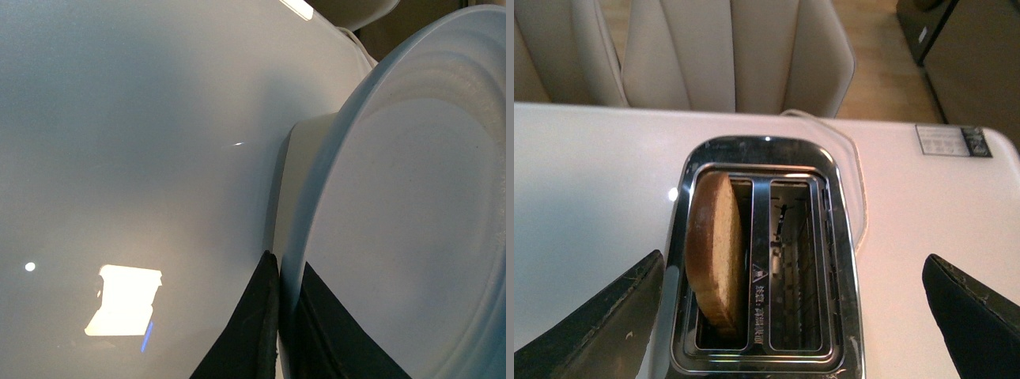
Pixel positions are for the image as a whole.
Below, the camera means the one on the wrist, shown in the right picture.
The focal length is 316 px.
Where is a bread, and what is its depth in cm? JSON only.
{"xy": [715, 252], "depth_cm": 22.0}
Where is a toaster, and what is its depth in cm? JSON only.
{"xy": [838, 261], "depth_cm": 25.8}
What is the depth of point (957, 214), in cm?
52.1
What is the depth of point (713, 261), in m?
0.21
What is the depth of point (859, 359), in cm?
22.1
